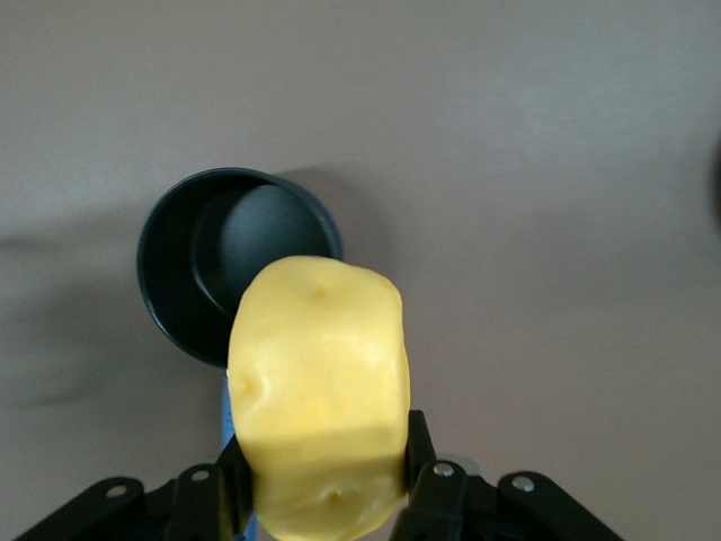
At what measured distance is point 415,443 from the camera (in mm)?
130

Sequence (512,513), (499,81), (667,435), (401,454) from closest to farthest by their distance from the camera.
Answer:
(512,513) → (401,454) → (499,81) → (667,435)

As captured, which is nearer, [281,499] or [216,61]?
[281,499]

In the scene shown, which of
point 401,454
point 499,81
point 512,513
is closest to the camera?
point 512,513

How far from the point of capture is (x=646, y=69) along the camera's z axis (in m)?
0.38

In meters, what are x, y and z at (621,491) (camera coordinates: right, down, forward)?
(0.276, 0.235, 0.461)

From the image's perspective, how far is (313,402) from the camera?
4.61 inches

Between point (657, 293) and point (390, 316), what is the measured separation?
15.79 inches

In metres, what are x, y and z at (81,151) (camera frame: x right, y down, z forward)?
(-0.281, -0.121, 0.432)

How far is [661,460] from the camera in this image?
45.1 cm

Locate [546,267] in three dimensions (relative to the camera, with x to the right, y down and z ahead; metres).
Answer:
(0.178, -0.004, 0.421)

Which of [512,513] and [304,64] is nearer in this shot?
[512,513]

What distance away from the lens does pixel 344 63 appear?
39.7cm

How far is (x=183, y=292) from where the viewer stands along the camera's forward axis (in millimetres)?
410

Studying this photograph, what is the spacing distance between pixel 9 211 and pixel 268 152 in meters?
0.28

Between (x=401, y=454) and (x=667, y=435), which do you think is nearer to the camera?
(x=401, y=454)

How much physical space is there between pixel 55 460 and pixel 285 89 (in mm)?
498

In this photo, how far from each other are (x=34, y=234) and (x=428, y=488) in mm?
509

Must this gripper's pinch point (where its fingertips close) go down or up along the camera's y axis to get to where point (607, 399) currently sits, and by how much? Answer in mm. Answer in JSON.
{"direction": "down", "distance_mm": 70}

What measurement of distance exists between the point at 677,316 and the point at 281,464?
44.6cm

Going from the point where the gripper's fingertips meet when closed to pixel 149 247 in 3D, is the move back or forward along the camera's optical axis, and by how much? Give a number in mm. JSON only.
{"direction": "forward", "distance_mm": 205}

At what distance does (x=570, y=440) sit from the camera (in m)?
0.45

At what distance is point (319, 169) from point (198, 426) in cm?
31.2

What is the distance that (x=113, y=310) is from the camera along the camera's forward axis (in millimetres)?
464

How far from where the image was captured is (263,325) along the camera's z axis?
120 millimetres

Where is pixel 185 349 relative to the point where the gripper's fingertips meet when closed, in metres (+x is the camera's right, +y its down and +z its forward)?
(-0.145, 0.008, 0.217)

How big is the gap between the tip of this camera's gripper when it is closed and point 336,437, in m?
0.05
